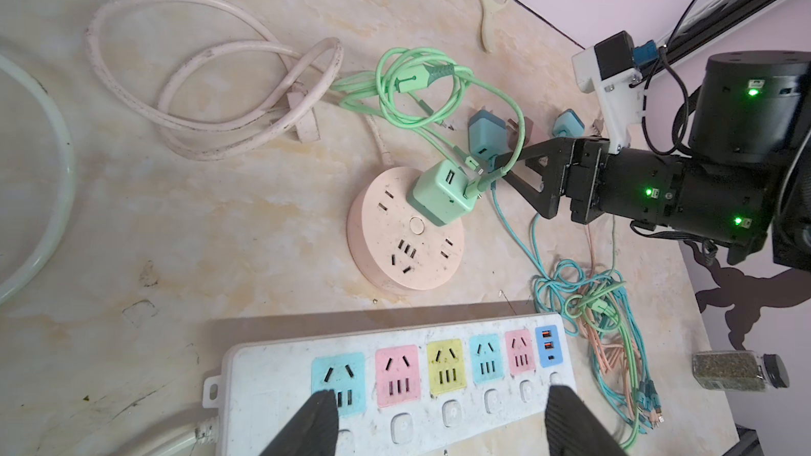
Q1. Tap the spice jar on its side nearest the plug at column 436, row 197. Does it scoot left or right as the camera sees it?
A1. Right

Q2. If an ultrasonic sensor beside the lens pinged both, which echo would return first: the plug or the spice jar?
A2. The plug

Q3. If the white power strip tows the spice jar behind it, which way is the pair heading in the image, left or right?
A3. Left

Q4. If this image were a map with north pointing up, which of the plug or the white power strip would lie further north?
A4. The plug

